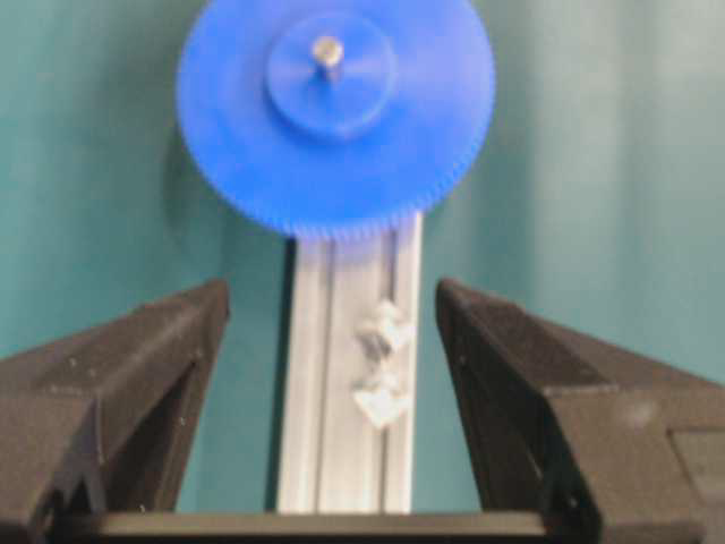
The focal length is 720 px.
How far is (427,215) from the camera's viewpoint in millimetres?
381

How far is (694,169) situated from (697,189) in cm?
1.1

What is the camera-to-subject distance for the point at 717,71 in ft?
1.274

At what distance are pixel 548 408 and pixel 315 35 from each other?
279 millimetres

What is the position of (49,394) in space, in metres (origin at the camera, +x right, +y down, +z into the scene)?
(-0.040, 0.017, 0.095)

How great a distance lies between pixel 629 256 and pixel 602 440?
0.990 ft

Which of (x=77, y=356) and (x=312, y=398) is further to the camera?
(x=312, y=398)

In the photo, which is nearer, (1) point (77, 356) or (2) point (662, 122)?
(1) point (77, 356)

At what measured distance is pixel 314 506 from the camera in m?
0.332

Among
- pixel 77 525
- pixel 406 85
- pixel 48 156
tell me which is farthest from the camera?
pixel 48 156

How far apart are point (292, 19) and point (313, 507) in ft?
0.759

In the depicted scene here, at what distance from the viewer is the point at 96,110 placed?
41.0 centimetres

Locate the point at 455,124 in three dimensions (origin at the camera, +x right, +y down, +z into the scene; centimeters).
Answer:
(4.9, -6.6, 33.3)

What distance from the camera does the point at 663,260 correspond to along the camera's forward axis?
0.366 meters

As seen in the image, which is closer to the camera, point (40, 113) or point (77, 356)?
point (77, 356)

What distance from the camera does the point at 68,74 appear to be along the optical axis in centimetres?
41.7

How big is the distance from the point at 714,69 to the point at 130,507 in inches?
15.14

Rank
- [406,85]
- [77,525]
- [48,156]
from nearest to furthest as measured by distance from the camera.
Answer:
[77,525], [406,85], [48,156]

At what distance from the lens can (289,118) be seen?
1.086 feet

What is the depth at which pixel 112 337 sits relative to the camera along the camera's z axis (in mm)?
120

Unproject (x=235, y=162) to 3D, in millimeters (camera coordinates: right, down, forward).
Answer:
(-54, -49, 338)

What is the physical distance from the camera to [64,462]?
3.49 inches
